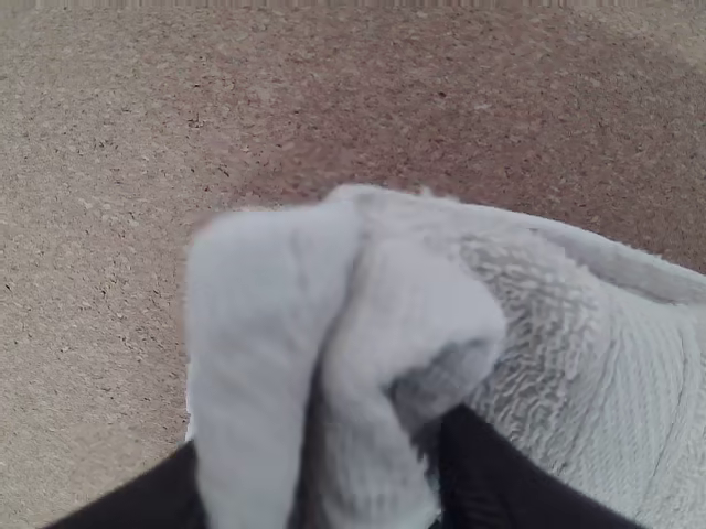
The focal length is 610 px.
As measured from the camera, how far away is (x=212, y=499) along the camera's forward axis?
65mm

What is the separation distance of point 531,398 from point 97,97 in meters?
0.115

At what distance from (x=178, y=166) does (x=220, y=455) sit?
2.95 inches

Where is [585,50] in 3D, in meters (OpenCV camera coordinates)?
(0.054, -0.055, 0.128)

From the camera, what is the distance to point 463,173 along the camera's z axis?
0.432 ft

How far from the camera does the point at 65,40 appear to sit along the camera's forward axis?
115 mm

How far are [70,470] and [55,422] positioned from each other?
1.5cm

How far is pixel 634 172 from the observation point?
136 millimetres

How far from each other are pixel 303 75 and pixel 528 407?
0.085 m

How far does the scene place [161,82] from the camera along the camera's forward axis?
120 millimetres

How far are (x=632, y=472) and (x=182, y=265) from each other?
0.386 ft

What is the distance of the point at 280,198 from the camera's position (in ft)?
0.423

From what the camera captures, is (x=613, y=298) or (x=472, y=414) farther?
(x=613, y=298)

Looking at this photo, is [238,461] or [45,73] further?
[45,73]

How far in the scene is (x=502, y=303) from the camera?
11.6cm

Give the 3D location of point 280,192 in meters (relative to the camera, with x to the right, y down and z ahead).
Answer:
(-0.017, -0.018, 0.129)

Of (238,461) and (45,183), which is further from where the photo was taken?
(45,183)

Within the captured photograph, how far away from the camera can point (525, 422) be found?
120 millimetres

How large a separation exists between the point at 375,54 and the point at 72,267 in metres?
0.084

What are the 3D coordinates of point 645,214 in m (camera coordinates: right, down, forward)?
(0.073, -0.016, 0.139)

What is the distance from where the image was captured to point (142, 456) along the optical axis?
14.0 cm
